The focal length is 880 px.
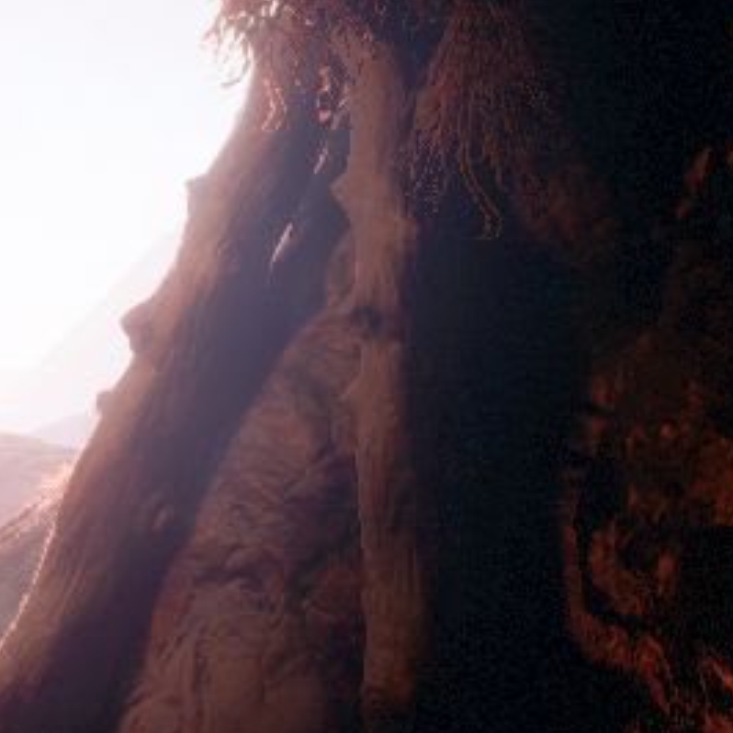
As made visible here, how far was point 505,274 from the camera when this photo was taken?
12.1ft

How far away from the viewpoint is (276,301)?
13.9 feet

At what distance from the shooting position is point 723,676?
11.5 ft

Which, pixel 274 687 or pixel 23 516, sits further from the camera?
pixel 23 516

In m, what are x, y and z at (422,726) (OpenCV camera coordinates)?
(0.23, 1.16, 3.30)

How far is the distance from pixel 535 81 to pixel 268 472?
1.98m

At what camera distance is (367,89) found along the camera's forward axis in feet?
11.7

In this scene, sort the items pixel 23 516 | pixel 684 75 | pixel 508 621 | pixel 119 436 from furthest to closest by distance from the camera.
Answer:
pixel 23 516
pixel 119 436
pixel 508 621
pixel 684 75

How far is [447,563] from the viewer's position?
11.1 feet

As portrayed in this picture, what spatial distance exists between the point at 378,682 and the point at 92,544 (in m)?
1.38

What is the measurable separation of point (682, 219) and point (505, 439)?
117 cm

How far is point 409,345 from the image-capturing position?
11.2ft

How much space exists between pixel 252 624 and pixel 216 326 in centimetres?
117

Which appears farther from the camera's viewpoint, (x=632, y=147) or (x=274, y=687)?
(x=274, y=687)

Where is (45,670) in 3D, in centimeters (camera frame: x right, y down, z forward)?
(-115, 108, 401)

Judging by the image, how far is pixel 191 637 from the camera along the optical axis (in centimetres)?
404

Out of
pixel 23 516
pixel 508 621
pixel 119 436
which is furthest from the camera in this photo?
pixel 23 516

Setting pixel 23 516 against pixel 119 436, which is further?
pixel 23 516

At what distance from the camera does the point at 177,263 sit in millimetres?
3931

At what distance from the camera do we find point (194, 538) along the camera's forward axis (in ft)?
13.5

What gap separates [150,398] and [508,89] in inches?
76.8

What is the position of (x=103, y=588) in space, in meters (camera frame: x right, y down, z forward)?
(-0.98, 0.81, 4.06)

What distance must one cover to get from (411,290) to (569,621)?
1457mm
